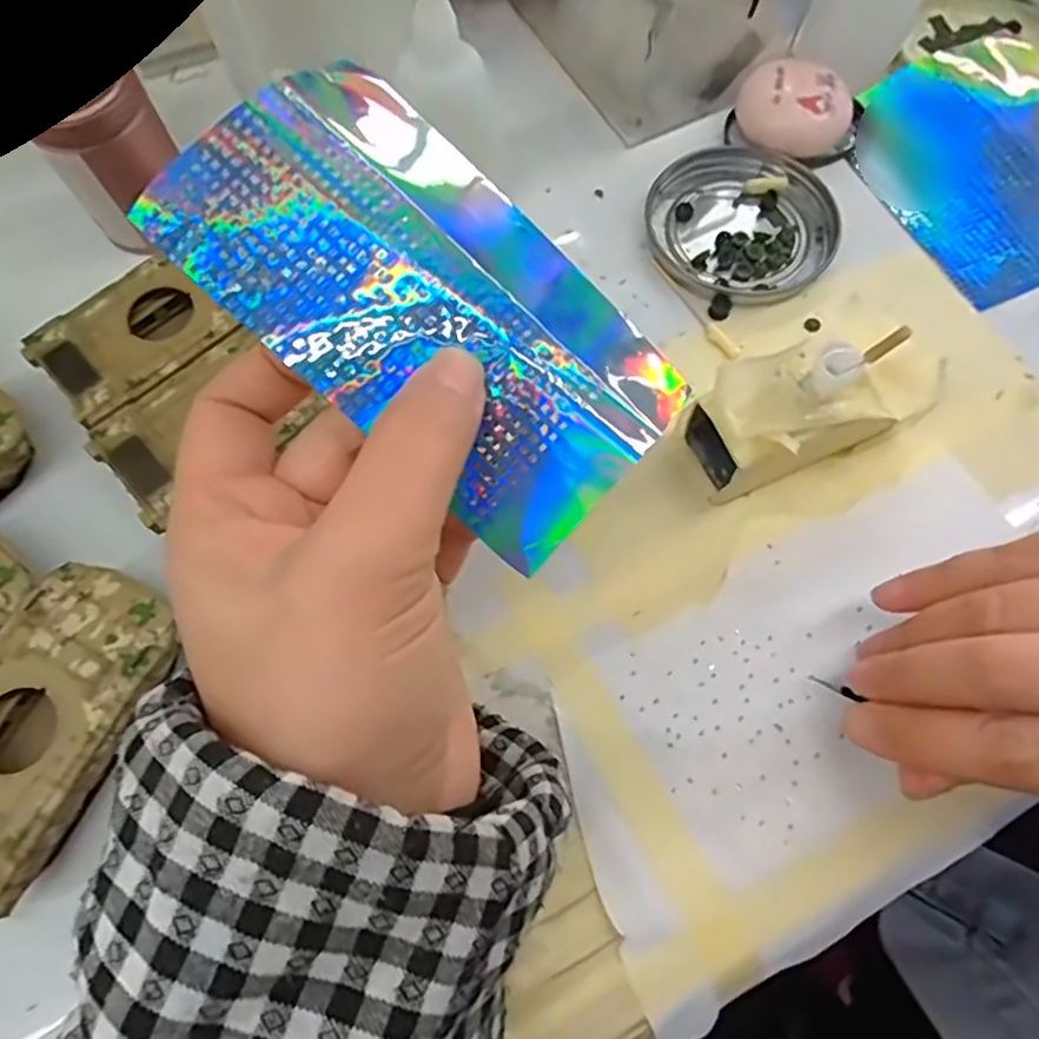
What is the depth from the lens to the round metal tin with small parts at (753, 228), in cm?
29.6
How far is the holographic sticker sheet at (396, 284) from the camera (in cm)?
16.5
